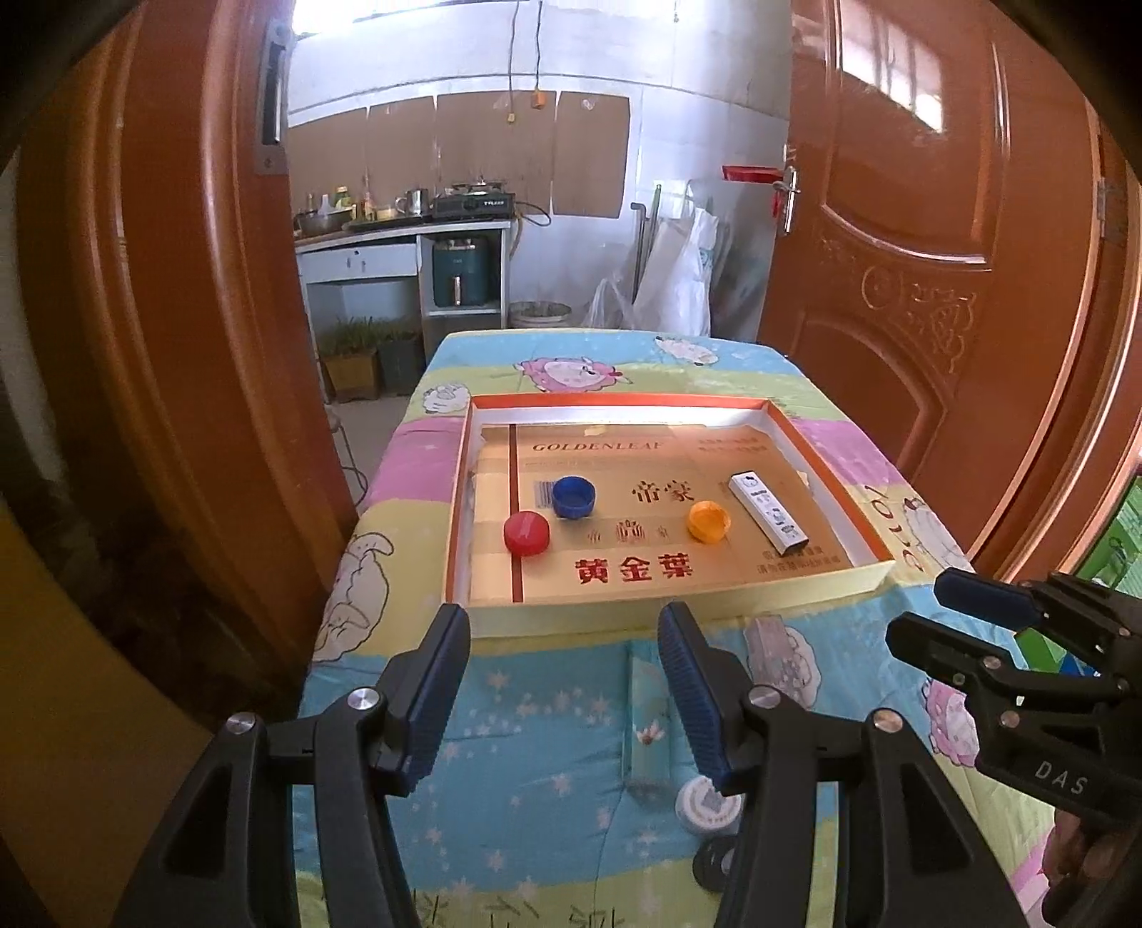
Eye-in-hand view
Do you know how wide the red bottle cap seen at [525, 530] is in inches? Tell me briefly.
Maybe 1.2 inches.
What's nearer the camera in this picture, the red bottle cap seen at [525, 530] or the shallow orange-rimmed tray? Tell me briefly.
The red bottle cap.
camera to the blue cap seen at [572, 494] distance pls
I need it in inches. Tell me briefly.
The blue cap seen at [572, 494] sits about 12.1 inches away.
